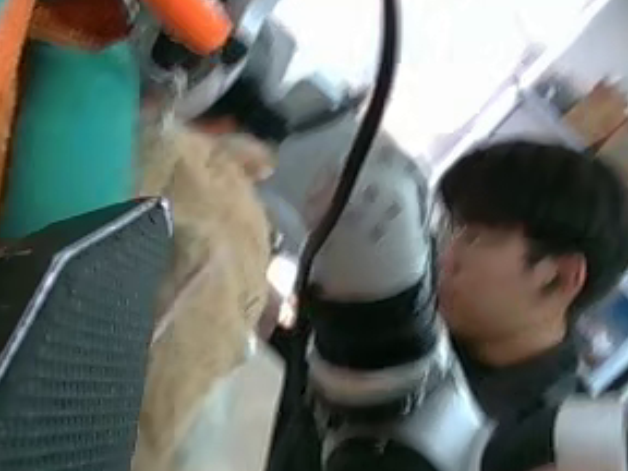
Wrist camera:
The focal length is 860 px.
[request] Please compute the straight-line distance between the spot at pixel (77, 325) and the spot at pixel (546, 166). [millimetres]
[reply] 860 mm
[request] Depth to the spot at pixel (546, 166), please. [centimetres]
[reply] 88.9 cm
